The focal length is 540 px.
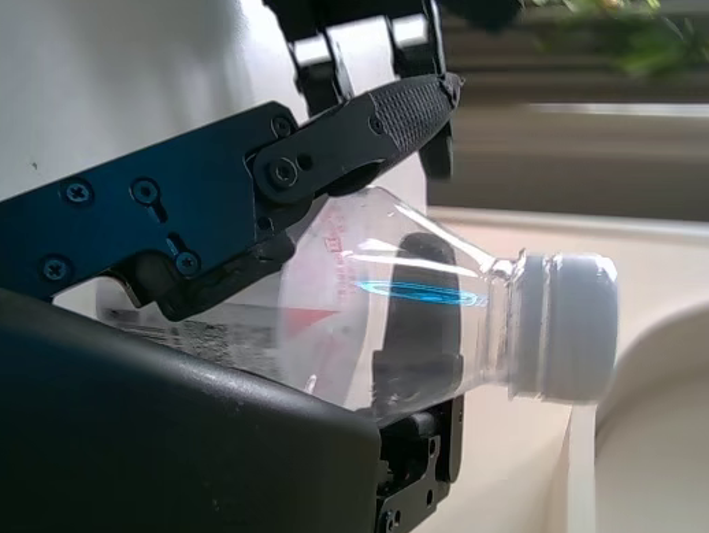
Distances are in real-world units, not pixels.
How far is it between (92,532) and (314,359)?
0.189ft

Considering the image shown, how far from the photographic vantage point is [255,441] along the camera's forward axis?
0.065 m

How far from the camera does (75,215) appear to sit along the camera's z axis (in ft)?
0.240

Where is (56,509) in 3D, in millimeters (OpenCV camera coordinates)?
(-29, 23, 50)

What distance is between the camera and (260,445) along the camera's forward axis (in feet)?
0.216

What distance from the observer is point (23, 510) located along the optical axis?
4.8 cm

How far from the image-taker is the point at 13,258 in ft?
0.224

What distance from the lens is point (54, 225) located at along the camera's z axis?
2.81 inches

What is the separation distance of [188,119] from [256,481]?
0.688 feet

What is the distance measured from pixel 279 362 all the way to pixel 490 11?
16.8cm

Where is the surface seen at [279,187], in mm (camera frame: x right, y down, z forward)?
(-12, -13, 90)

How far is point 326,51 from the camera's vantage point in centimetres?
28.1

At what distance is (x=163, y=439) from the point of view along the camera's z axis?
0.057 metres

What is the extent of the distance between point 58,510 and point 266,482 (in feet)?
0.079

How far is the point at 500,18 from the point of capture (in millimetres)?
208

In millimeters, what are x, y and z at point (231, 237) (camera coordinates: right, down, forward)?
(-20, -5, 86)
